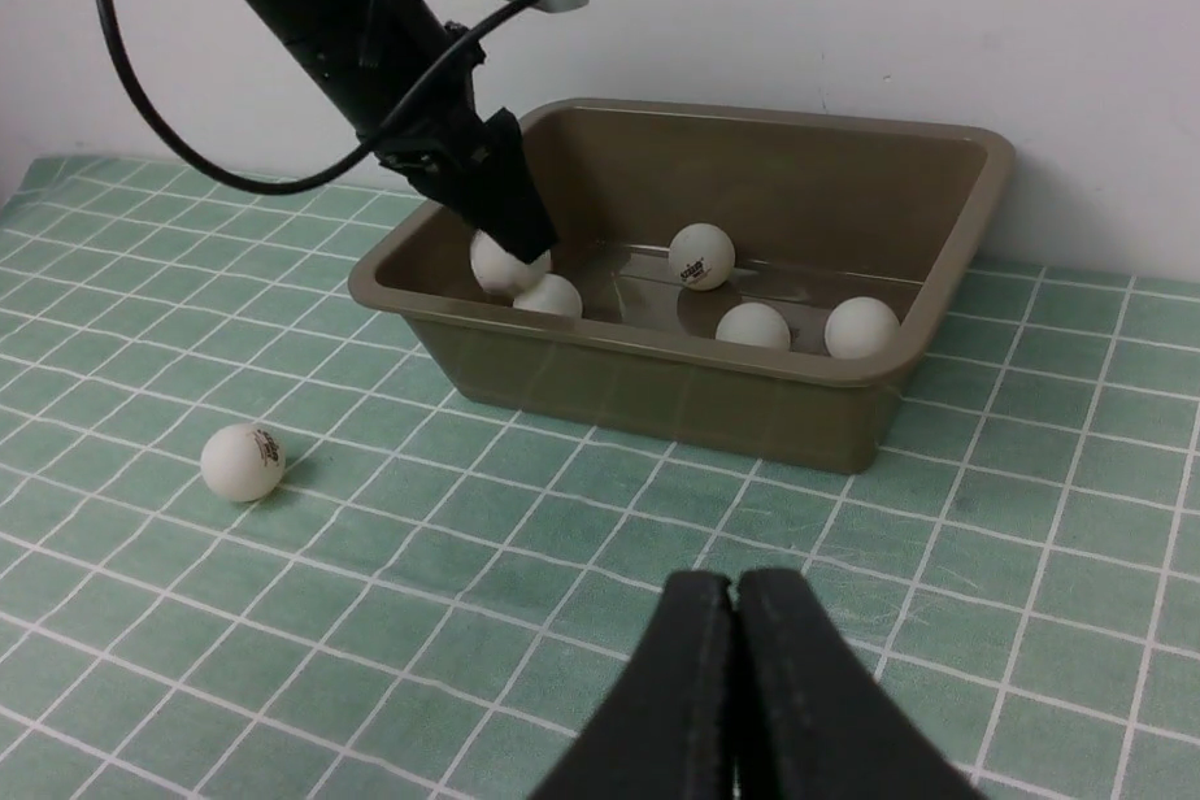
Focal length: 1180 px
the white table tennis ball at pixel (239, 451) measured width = 4.1 centimetres
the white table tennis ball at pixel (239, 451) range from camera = 61.0 centimetres
